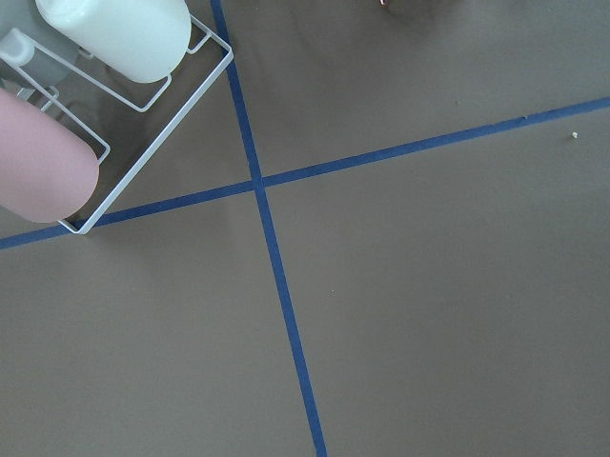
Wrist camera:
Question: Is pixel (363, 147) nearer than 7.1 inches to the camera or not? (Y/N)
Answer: N.

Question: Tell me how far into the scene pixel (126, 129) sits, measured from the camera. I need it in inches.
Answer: Roughly 16.5 inches.

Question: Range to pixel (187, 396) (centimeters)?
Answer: Roughly 40.6 centimeters.

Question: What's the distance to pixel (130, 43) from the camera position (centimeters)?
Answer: Roughly 29.8 centimeters.

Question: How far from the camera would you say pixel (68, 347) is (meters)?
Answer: Roughly 0.407 meters.

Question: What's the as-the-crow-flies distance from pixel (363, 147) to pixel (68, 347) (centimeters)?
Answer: Roughly 33.2 centimeters.

